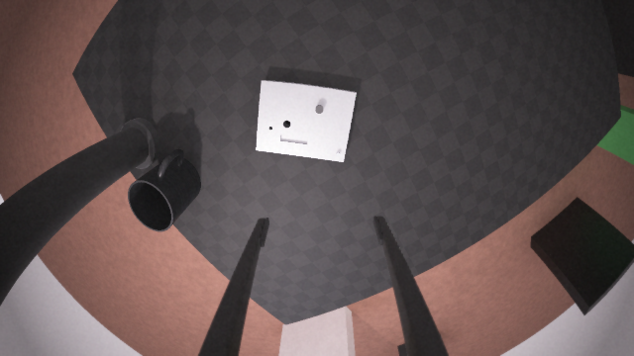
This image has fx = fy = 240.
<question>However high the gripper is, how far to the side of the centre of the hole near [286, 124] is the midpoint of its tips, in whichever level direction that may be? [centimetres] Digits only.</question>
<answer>4.9</answer>
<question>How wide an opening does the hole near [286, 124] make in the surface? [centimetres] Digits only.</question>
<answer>1.1</answer>
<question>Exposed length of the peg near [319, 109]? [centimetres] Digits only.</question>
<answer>1.1</answer>
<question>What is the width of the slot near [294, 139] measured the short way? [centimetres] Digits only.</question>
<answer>1.0</answer>
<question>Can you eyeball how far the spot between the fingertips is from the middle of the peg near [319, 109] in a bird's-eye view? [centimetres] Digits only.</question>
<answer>3.4</answer>
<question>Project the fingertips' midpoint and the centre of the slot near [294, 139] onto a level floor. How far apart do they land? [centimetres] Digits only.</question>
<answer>3.9</answer>
